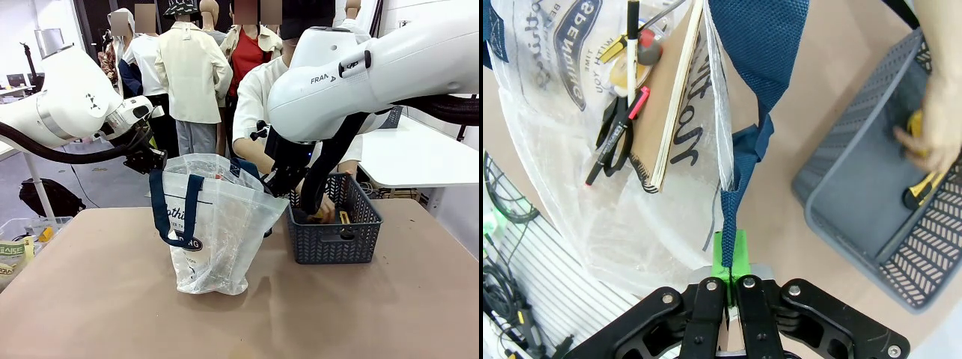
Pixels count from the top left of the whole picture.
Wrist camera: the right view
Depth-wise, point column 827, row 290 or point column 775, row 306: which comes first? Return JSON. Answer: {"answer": "point column 775, row 306"}
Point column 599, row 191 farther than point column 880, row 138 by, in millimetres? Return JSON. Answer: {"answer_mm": 57}
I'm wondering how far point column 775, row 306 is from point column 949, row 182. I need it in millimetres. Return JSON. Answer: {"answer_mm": 375}
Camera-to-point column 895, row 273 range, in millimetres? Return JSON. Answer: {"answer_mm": 311}
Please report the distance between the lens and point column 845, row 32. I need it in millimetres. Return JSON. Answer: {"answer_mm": 317}
